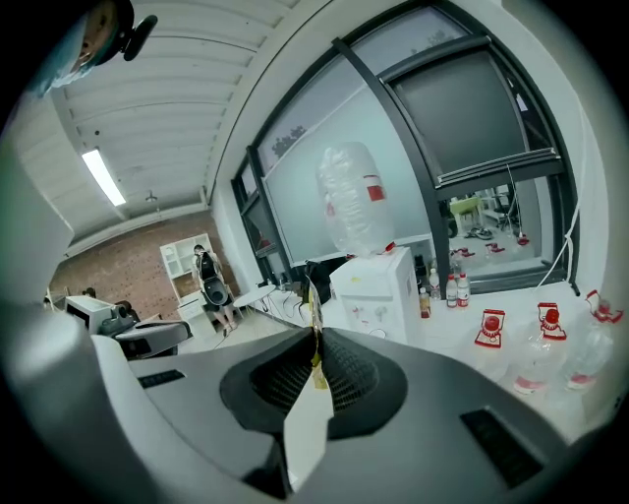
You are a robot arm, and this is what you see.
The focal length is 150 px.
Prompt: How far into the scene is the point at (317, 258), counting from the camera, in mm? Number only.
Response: 1713

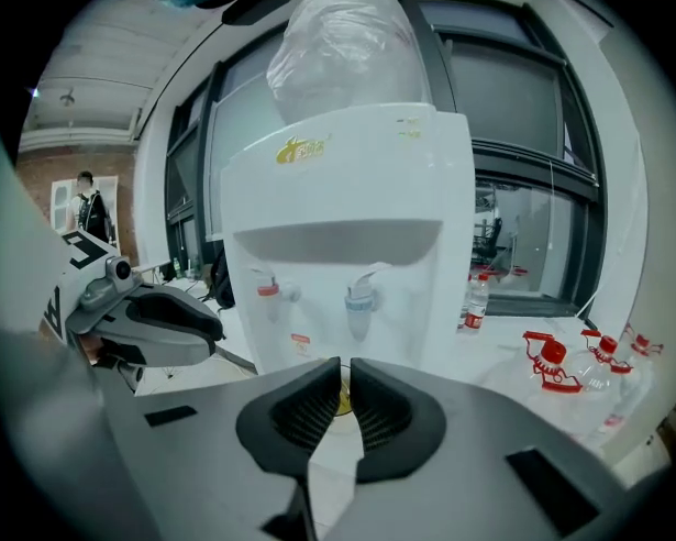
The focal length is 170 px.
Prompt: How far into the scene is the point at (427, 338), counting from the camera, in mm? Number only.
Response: 150

